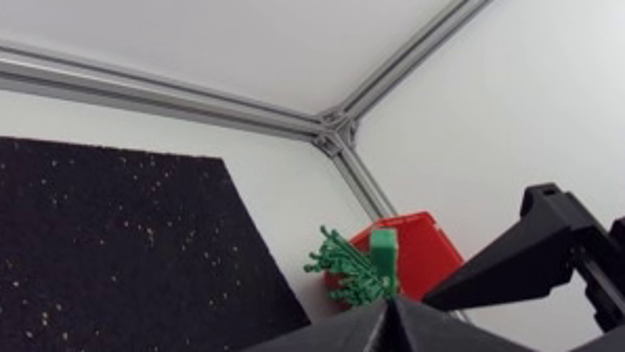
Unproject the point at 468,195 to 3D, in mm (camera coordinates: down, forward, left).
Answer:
(37, 850, -289)

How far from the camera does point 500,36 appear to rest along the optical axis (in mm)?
824

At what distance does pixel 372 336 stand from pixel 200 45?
626 mm

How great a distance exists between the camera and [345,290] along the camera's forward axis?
0.51 meters

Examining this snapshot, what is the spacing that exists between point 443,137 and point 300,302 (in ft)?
1.51

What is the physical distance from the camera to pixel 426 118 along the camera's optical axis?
90.5 cm

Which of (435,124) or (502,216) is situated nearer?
(502,216)

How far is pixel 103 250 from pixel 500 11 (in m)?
0.79

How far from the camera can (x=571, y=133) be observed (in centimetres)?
74.4

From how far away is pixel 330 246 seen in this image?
1.793 ft

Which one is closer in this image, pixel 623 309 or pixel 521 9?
pixel 623 309

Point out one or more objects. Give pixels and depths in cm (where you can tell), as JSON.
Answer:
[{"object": "cable tie", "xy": [384, 260]}, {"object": "red box", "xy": [420, 239], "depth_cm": 76.9}]

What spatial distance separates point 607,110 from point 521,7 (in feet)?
0.84

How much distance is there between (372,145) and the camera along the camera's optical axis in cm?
97.1

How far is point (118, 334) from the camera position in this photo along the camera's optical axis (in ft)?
1.21

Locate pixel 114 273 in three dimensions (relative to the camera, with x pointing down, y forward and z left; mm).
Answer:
(88, 410, 186)

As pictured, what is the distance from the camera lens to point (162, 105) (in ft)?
2.10

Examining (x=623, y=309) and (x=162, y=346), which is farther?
(x=162, y=346)
